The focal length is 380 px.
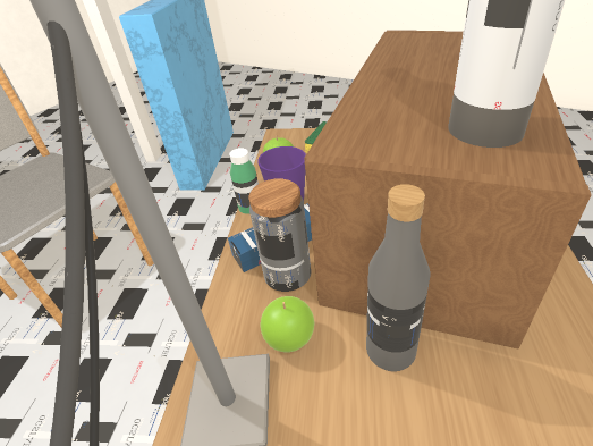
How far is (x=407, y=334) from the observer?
15.61 inches

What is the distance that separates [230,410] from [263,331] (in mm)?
85

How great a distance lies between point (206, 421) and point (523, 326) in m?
0.35

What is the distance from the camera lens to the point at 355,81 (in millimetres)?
526

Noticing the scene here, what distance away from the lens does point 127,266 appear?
1733mm

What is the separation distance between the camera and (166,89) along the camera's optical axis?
175.5cm

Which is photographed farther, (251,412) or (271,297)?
(271,297)

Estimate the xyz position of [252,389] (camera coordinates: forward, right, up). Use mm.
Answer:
(432, -47, -181)

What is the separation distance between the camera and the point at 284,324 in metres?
0.44

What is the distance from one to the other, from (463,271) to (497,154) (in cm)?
12.5

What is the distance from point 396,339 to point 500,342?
14.7cm

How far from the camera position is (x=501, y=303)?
0.41 m

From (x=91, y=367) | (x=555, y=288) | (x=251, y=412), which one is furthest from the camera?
(x=555, y=288)

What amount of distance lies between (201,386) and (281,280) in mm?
158

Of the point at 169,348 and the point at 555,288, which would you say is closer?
the point at 555,288

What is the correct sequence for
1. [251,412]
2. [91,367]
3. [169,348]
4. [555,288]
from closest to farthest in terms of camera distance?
[91,367], [251,412], [555,288], [169,348]

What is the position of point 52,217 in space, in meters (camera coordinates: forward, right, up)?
(1.285, -0.776, 0.022)

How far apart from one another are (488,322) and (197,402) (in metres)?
0.33

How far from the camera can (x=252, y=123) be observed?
2.70m

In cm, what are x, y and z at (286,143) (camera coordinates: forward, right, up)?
(75.8, -1.9, 15.8)

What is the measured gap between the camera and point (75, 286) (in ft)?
0.58

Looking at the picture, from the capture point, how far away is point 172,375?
1320mm
